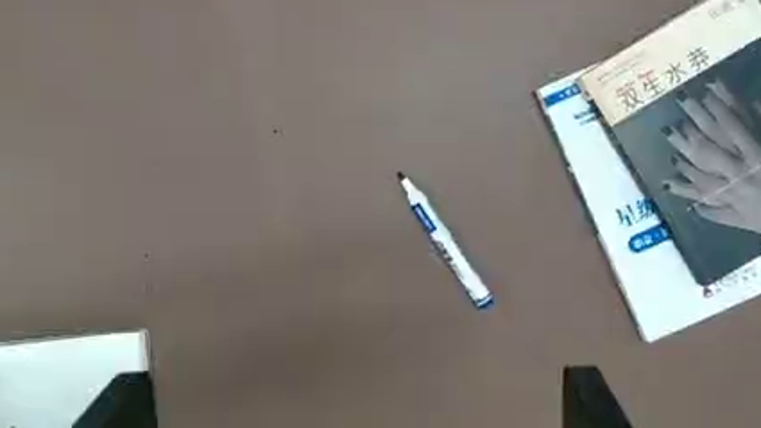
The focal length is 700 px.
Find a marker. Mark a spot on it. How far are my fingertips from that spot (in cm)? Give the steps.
Where the fingertips would meet: at (365, 373), depth: about 15.6 cm
Marker: at (443, 240), depth: about 59.5 cm
Ahead = object depth - fingertip depth = 59.5 - 15.6 = 43.9 cm
Right of the fingertips: about 4.3 cm
Down from the fingertips: about 4.0 cm
Straight-line distance = sqrt(ahead^2 + right^2 + down^2) = sqrt(43.9^2 + 4.3^2 + 4.0^2) = 44.3 cm
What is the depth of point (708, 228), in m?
0.59
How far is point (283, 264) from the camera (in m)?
0.60
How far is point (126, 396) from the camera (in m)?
0.13
